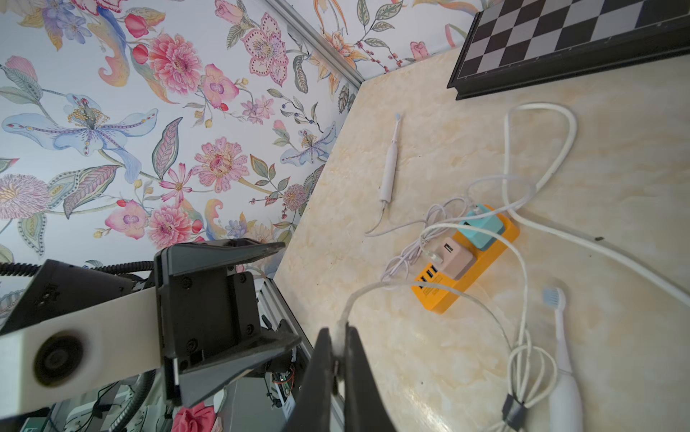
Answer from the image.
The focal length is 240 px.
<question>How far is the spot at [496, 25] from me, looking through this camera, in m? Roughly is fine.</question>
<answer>0.42</answer>
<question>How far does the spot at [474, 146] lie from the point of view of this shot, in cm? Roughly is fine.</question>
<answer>41</answer>
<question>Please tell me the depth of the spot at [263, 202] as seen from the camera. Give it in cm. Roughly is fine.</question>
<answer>81</answer>
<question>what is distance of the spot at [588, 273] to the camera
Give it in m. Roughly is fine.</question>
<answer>0.25</answer>
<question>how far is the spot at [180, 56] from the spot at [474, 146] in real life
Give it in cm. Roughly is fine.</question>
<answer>73</answer>
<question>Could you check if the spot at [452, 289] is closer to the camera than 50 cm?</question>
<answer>Yes</answer>
